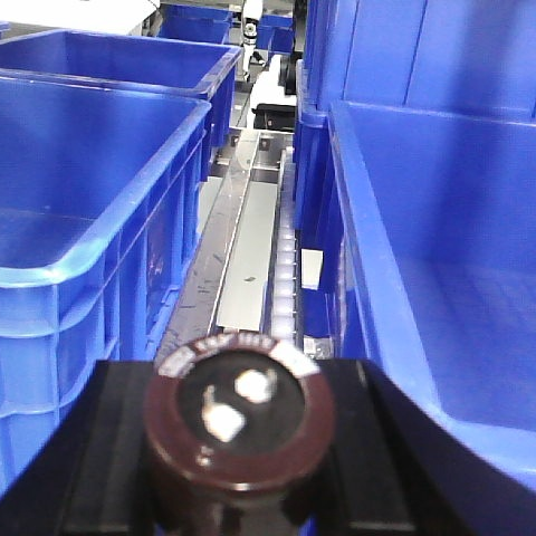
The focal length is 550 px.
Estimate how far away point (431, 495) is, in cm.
7.2
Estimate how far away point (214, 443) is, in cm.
8.0
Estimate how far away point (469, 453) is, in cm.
7.9
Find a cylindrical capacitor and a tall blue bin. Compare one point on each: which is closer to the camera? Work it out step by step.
Cylindrical capacitor: at (240, 407), depth ≈ 8.5 cm
Tall blue bin: at (459, 228), depth ≈ 59.9 cm
Depths: 8.5 < 59.9
Closer: cylindrical capacitor
